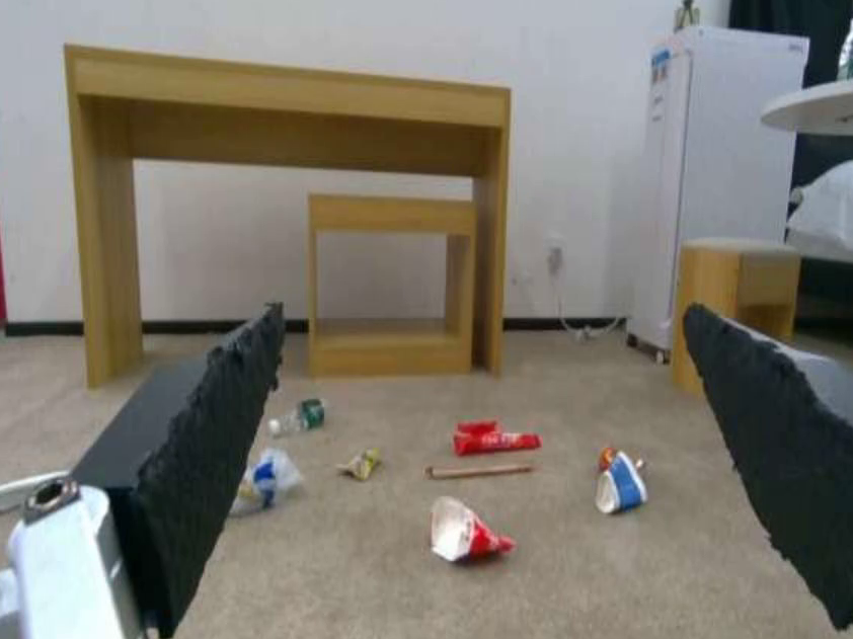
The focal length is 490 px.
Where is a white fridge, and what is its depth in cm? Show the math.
Location: (717, 165)
Edge pixels: (641, 188), (786, 205)
Span in the image = sqrt((786 - 641)^2 + (205 - 188)^2) = 146 px
Physical span ≈ 60.5 cm
Distance from the camera = focal length * physical span / span in the image = 490 * 60.5 / 146 = 203.0 cm
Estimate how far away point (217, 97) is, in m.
1.51
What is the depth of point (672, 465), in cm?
124.8
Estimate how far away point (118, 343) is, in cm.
167.3
